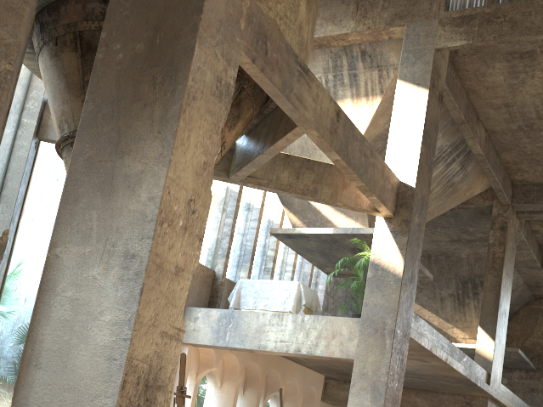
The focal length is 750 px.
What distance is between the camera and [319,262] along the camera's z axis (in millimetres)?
17674

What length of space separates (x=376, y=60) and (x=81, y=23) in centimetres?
695

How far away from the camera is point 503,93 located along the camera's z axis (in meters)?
15.5

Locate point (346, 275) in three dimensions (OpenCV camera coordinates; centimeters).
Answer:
(184, 178, 1834)

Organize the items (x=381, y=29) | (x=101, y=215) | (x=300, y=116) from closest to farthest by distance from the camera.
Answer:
(x=101, y=215) < (x=300, y=116) < (x=381, y=29)

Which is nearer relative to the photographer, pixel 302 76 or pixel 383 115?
pixel 302 76

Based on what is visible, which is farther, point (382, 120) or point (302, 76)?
point (382, 120)

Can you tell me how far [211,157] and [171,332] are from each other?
4.98 ft

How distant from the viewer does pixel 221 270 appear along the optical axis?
51.1 feet

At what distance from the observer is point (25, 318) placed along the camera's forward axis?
169 feet

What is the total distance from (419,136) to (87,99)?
295 inches

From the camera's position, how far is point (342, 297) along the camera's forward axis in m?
21.2

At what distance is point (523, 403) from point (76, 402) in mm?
18931

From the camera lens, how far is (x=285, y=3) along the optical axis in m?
9.51

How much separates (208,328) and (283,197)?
3.79 m

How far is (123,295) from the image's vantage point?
5.57 meters

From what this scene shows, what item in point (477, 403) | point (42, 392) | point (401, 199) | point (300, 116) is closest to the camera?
point (42, 392)

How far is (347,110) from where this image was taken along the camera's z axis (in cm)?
1516

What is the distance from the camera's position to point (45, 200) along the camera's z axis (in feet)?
170

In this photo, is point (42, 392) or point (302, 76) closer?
point (42, 392)

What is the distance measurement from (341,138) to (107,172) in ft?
16.8

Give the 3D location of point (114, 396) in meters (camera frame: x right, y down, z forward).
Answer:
(-1.14, 1.39, 5.26)

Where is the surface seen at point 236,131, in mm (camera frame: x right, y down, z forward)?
(-470, -952, 10203)
